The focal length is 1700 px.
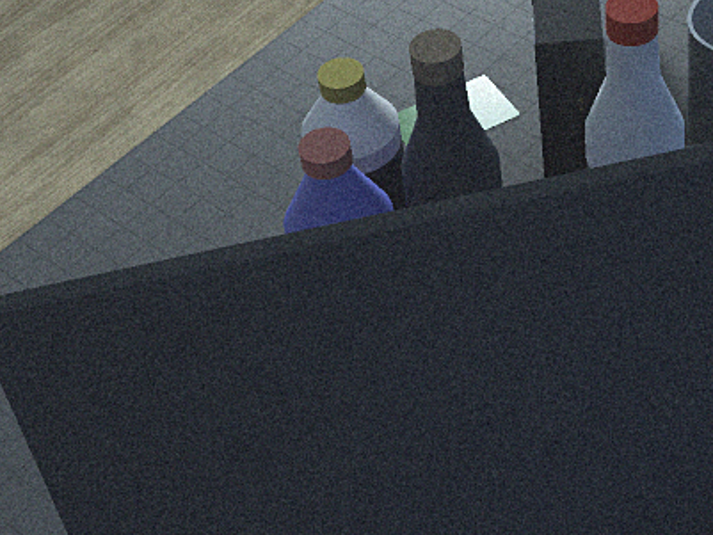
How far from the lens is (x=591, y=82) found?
1068 mm

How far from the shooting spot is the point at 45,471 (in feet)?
1.926

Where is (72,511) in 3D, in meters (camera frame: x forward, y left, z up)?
(0.605, 0.100, -0.086)

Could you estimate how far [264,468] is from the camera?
1.988ft

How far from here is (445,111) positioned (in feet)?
3.209

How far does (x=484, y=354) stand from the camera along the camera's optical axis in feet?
1.909

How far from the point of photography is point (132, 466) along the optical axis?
0.593 metres

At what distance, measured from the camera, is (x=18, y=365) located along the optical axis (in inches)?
21.52

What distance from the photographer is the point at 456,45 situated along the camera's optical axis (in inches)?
37.79

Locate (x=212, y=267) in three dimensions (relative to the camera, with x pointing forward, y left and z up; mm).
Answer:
(530, 45, 0)

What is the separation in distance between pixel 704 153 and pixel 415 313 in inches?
4.22

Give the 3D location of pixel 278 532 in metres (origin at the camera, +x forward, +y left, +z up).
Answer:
(0.635, 0.029, -0.098)

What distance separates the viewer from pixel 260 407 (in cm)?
58.2
